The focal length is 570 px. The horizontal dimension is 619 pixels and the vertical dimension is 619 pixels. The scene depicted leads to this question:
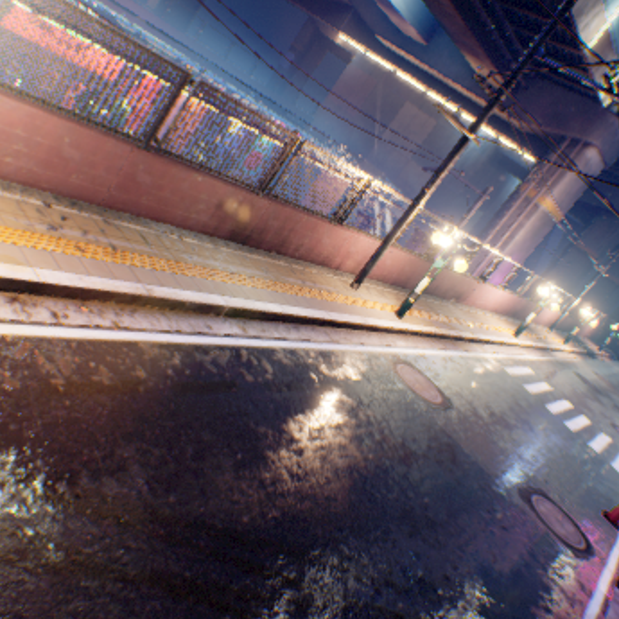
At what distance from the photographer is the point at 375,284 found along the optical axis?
14716 mm

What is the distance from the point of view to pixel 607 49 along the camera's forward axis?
19771 millimetres

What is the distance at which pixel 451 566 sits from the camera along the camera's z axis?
652cm

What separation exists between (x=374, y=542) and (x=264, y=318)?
388 centimetres

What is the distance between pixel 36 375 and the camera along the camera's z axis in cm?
500

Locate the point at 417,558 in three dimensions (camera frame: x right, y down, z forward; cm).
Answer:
(115, 262, 623)

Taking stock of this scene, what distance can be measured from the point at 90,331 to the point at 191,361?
46.9 inches

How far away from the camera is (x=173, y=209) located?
8894mm

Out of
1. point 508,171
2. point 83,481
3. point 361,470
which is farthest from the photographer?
point 508,171

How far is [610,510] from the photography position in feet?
37.0

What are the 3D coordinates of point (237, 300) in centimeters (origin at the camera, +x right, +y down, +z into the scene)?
(-103, -15, 839)

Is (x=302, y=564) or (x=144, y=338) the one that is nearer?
(x=302, y=564)

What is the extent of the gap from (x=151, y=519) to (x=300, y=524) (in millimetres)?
1566

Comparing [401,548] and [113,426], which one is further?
[401,548]

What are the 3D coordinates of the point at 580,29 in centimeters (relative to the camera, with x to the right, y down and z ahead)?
(875, -904, 1767)

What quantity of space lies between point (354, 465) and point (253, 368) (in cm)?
174

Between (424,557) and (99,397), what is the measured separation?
12.5ft

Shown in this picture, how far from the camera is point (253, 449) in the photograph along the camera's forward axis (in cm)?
604

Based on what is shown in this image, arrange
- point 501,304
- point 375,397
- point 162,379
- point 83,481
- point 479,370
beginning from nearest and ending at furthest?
1. point 83,481
2. point 162,379
3. point 375,397
4. point 479,370
5. point 501,304

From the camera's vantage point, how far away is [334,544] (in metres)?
5.59

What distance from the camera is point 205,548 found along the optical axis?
4601mm

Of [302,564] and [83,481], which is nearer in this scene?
[83,481]

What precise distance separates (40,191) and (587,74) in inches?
806
